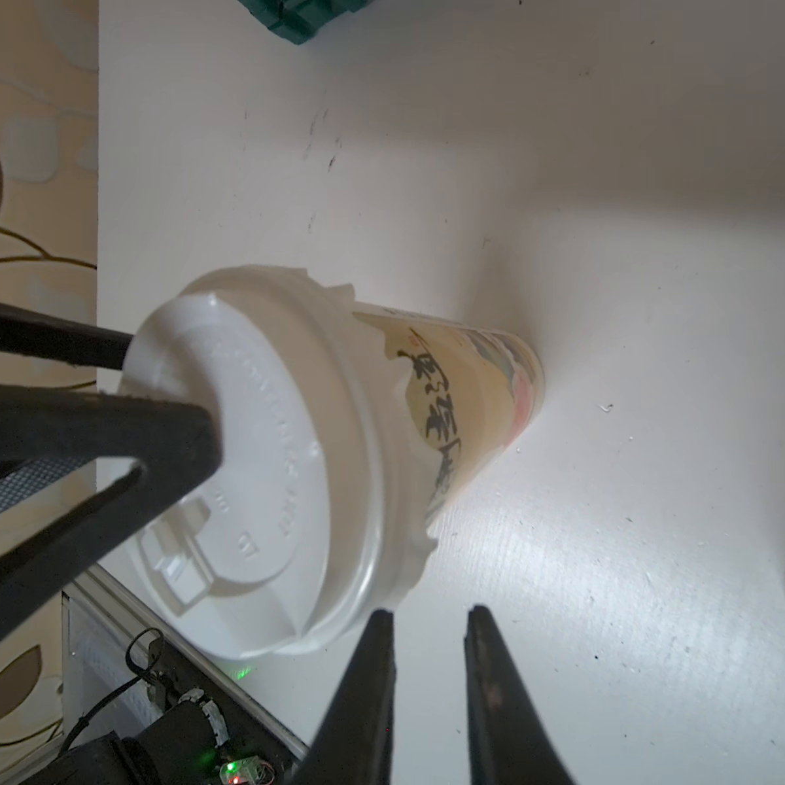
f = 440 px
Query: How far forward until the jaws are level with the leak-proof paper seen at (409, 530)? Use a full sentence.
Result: Projected onto the approach axis, the distance from the fingertips to the leak-proof paper seen at (409, 530) comes to 0.7 in.
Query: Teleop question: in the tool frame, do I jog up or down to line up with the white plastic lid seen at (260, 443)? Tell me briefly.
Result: Go up.
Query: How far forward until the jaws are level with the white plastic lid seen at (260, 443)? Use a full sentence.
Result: The white plastic lid seen at (260, 443) lies ahead of the gripper tips, along the gripper axis, by 0.9 in.
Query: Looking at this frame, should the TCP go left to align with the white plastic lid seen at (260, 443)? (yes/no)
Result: Yes
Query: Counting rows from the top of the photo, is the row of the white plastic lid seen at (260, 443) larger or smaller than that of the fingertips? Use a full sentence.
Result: The row number is smaller for the white plastic lid seen at (260, 443).
